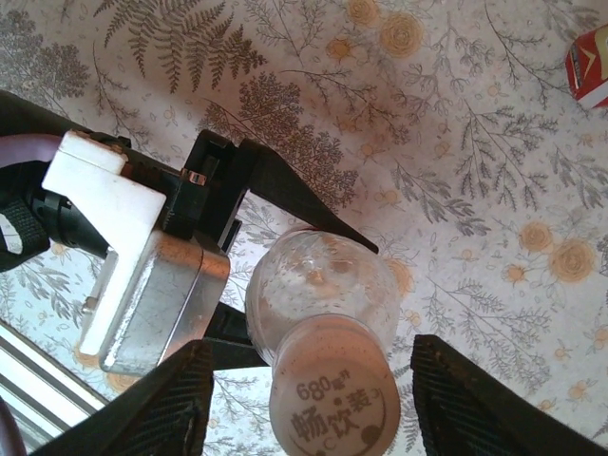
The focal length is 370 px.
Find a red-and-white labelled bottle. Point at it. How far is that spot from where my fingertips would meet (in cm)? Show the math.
Where the fingertips would meet: at (313, 355), depth: about 9.6 cm
Red-and-white labelled bottle: at (591, 65), depth: about 29.5 cm
Forward = object depth - fingertip depth = 29.5 - 9.6 = 19.9 cm
Right of the fingertips: about 22.9 cm
Down from the fingertips: about -16.6 cm
Total distance = sqrt(forward^2 + right^2 + down^2) = sqrt(19.9^2 + 22.9^2 + (-16.6)^2) = 34.6 cm
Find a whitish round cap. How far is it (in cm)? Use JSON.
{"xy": [334, 393], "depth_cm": 9.7}
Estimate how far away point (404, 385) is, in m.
0.351
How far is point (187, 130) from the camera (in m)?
0.333
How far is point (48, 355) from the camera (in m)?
0.354
